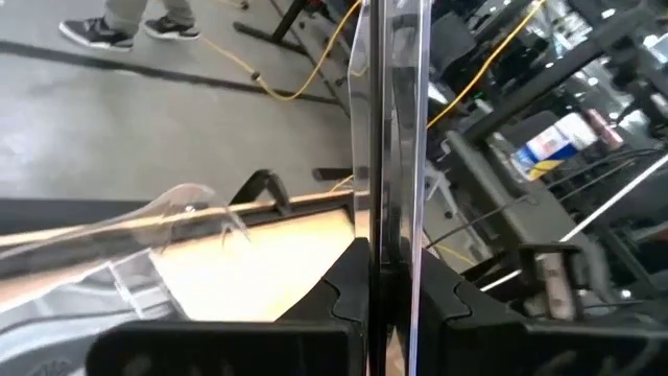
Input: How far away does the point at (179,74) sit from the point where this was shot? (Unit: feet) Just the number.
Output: 6.1
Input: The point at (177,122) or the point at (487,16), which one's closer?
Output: point at (177,122)
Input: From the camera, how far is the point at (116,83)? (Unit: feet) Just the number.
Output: 5.2
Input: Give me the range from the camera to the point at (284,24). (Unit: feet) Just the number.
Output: 9.1
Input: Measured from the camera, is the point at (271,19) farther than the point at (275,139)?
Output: Yes.
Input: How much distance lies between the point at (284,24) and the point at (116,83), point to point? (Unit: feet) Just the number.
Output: 5.3
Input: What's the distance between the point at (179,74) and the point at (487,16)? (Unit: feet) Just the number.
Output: 7.9
